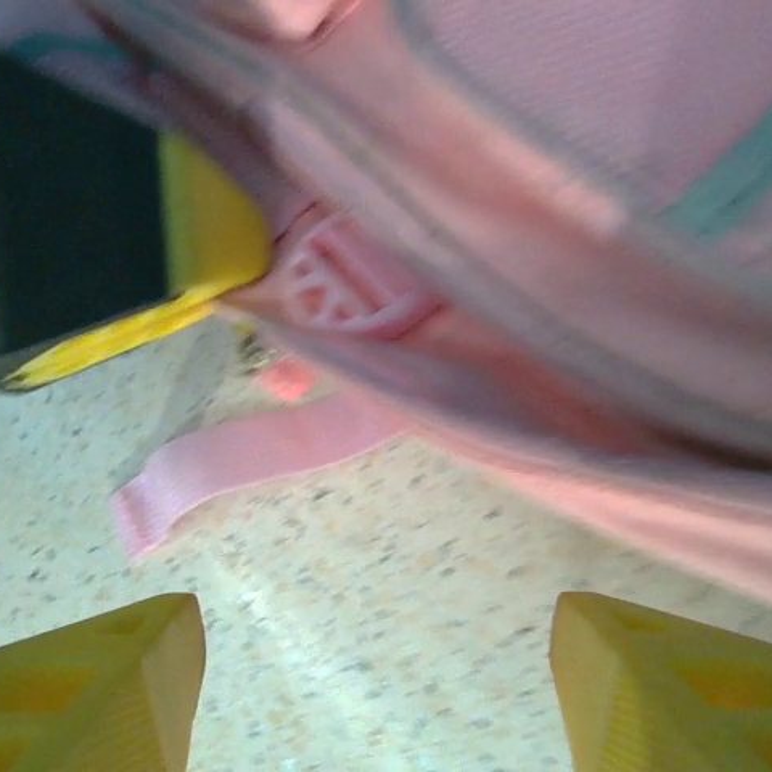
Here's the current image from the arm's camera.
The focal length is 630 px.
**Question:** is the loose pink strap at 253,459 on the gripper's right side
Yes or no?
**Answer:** no

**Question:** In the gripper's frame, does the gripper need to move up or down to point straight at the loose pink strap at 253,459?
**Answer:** down

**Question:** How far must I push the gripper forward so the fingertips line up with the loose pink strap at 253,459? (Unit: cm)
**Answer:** 10.7 centimeters

